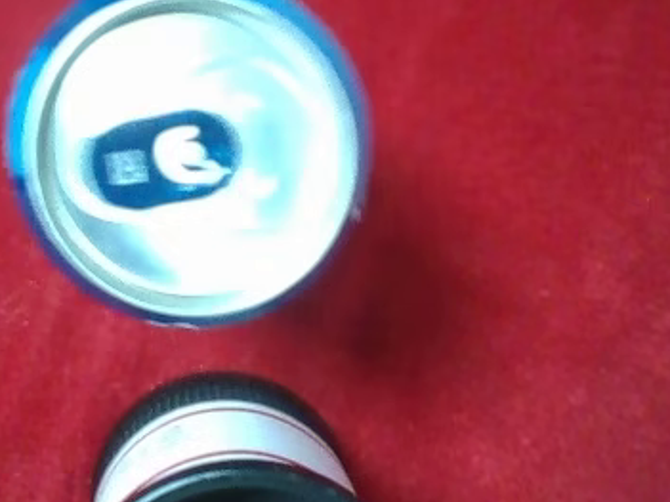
Let me know whether the can located at (188, 132) exceeds 4.1 cm in width. Write 1 for yes and 0 for no.
1
What distance is the can located at (188, 132) from the camera at (centimeters)? Digits only.
19.4
